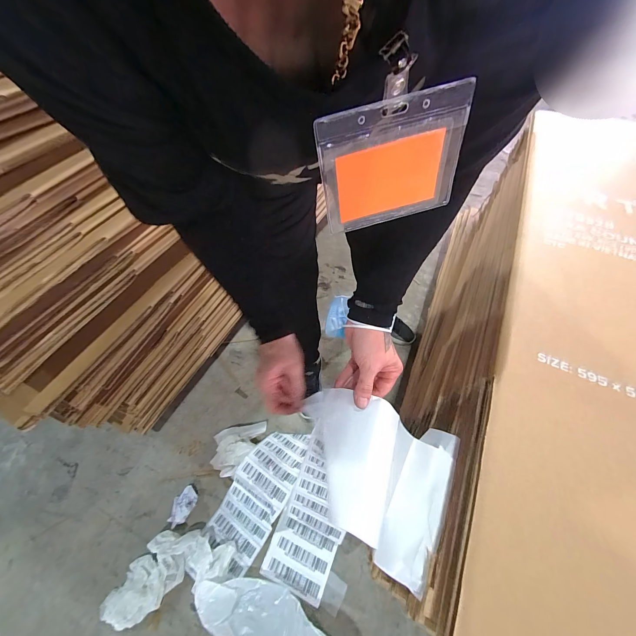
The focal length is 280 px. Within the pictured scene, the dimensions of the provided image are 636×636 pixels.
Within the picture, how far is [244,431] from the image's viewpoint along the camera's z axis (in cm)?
84.7

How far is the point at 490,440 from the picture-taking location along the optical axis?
1.116ft

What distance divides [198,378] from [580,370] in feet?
3.358

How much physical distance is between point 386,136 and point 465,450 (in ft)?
1.236

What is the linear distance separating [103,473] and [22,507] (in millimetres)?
188

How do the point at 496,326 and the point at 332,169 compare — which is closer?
the point at 332,169

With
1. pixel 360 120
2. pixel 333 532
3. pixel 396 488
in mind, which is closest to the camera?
pixel 360 120

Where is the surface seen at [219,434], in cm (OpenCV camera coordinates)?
(-28.4, 33.5, 81.4)

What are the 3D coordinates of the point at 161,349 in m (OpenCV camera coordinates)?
(-0.429, 0.087, 0.775)

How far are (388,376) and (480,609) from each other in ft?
0.756

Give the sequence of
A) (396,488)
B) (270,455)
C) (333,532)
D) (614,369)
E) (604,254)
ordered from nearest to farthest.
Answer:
1. (396,488)
2. (614,369)
3. (604,254)
4. (333,532)
5. (270,455)

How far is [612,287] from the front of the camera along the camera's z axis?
0.499 meters

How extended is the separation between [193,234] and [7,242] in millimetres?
333

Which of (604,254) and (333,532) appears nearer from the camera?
(604,254)

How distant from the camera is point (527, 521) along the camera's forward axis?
0.298 metres

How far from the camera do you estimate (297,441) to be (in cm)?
86.4

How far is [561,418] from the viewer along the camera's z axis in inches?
14.06

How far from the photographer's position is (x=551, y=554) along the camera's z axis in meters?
0.282

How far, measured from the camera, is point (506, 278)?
21.37 inches

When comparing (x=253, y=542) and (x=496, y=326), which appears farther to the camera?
(x=253, y=542)

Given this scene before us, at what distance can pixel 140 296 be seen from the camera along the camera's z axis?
670 millimetres

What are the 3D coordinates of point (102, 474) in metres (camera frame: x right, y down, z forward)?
(-0.633, 0.458, 0.828)

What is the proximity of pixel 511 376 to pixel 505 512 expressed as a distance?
0.168 m
